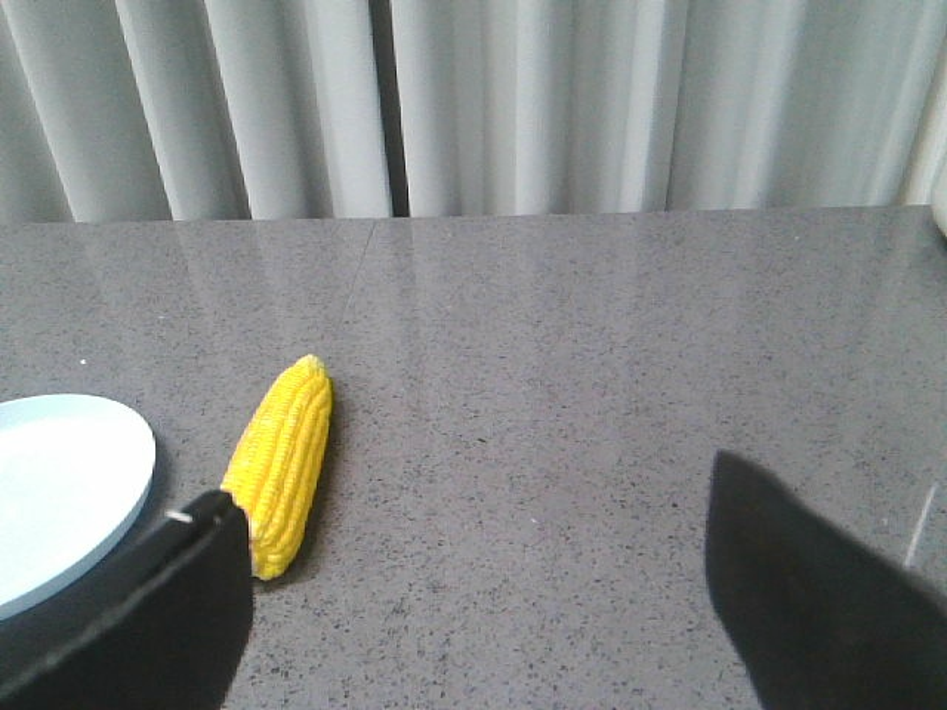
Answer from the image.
<question>Compared with the corn at (x=271, y=477), which side is the plate at (x=77, y=451) on in the image, left or right?</question>
<answer>left</answer>
<question>Is 60 cm forward too far, in the sense that the gripper's fingertips would go past the corn at (x=271, y=477)? (Y/N)</question>
<answer>Y</answer>
